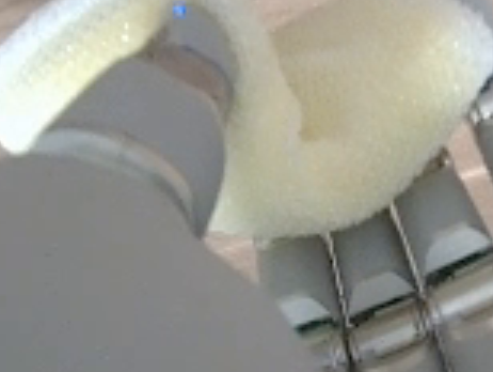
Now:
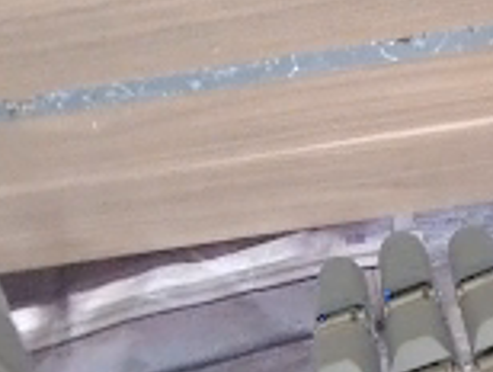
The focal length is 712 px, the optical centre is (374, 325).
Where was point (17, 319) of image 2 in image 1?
out of view
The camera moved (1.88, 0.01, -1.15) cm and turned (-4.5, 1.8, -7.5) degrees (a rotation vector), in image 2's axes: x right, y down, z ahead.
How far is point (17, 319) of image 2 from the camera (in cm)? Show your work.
Match in image 1: out of view, so can't triangulate
Depth by eye: about 59.1 cm
